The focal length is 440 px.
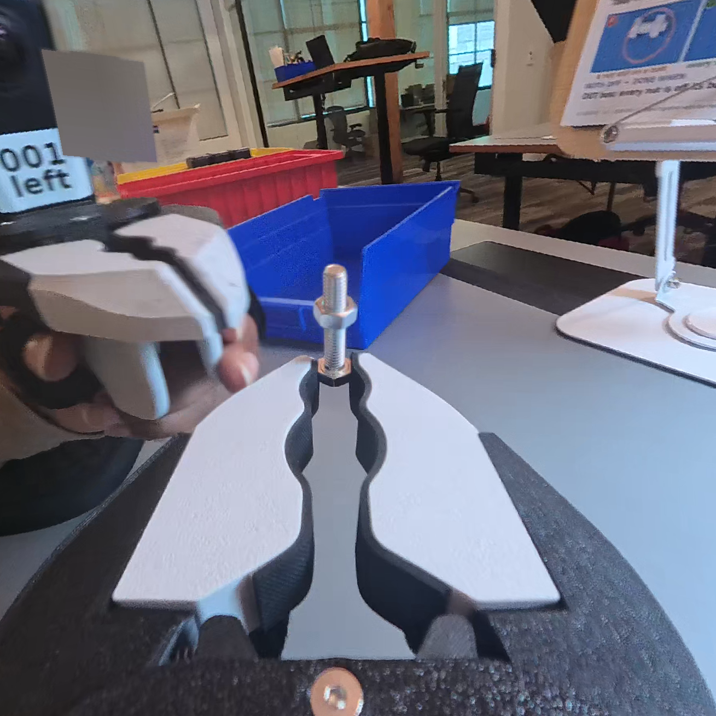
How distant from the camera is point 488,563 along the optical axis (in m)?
0.068

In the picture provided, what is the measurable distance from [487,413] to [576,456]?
2.68 inches

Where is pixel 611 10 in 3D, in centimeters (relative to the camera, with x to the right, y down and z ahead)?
(18.8, -25.8, 36.1)

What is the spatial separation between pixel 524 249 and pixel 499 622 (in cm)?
65.0

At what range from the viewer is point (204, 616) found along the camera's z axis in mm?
59

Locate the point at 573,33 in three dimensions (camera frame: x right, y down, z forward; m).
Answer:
(0.171, -0.258, 0.385)

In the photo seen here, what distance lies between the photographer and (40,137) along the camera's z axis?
182 millimetres

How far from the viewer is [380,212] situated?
649mm

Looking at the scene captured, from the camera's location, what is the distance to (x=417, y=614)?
0.219 ft

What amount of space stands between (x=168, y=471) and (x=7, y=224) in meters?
0.161

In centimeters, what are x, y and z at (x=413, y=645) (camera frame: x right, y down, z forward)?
(0.9, 4.7, 6.9)

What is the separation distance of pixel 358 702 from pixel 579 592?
37 millimetres

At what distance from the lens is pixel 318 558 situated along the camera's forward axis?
234 millimetres

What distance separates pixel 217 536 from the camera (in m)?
0.070

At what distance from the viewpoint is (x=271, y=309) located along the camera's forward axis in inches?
17.51

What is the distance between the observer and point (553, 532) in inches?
2.88
